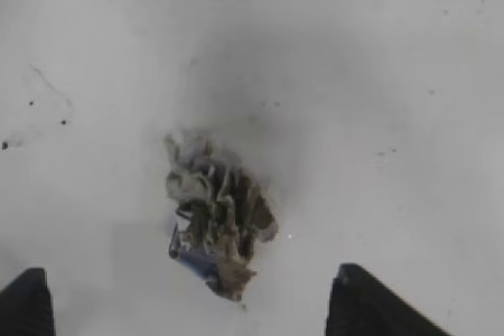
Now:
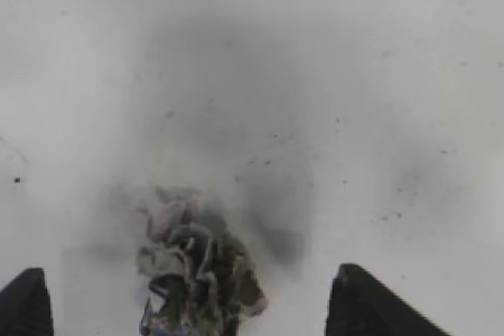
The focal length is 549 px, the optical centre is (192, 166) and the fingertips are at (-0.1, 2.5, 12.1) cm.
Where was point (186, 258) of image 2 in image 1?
[208, 183]
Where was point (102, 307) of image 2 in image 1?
[135, 234]
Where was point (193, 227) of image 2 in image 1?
[213, 158]
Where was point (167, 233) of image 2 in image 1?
[191, 162]
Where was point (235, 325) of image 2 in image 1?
[250, 240]
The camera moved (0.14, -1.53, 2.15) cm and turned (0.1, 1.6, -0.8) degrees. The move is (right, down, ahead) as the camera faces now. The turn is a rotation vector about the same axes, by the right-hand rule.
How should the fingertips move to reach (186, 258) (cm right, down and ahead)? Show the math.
In image 1: (208, 183)
Lens distortion: small
With the camera's turn undone = (208, 183) rotated by (-0.1, -1.6, 0.8) degrees = (192, 184)
Disparity in y = 184 - 258 = -74 px
Pixels from centre = 184 - 166 = 18 px
Depth = (focal length * move down - pixels from centre * move ahead) / disparity = (549 * (-1.53) - 18 * 2.15) / (-74) = (-839.97 - 38.7) / (-74) = -878.67 / (-74) = 11.9 cm
Right of the camera = (x - centre x) * depth / focal length = (186 - 192) * 11.9 / 549 = -0.1 cm
Down from the camera = (y - centre y) * depth / focal length = (258 - 166) * 11.9 / 549 = 2.0 cm
Offset = (right, down, depth) - fingertips = (-0.1, 2.0, 11.9) - (-0.1, 2.5, 12.1) = (0.0, -0.5, -0.2) cm
Is that point where the fingertips would close? yes
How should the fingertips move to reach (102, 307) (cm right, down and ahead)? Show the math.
In image 1: (135, 234)
Lens distortion: small
With the camera's turn undone = (135, 234) rotated by (-0.1, -1.6, 0.8) degrees = (118, 234)
Disparity in y = 234 - 307 = -73 px
Pixels from centre = 234 - 166 = 68 px
Depth = (focal length * move down - pixels from centre * move ahead) / disparity = (549 * (-1.53) - 68 * 2.15) / (-73) = (-839.97 - 146.2) / (-73) = -986.17 / (-73) = 13.5 cm
Right of the camera = (x - centre x) * depth / focal length = (102 - 192) * 13.5 / 549 = -2.2 cm
Down from the camera = (y - centre y) * depth / focal length = (307 - 166) * 13.5 / 549 = 3.5 cm
Offset = (right, down, depth) - fingertips = (-2.2, 3.5, 13.5) - (-0.1, 2.5, 12.1) = (-2.1, 1.0, 1.4) cm
Is that point where the fingertips would close? maybe
